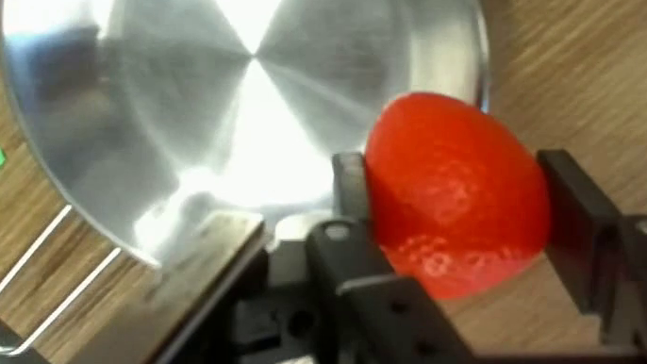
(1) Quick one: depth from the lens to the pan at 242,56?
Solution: around 210 mm
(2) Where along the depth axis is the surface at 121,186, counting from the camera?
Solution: around 224 mm
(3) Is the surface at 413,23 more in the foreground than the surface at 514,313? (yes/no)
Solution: yes
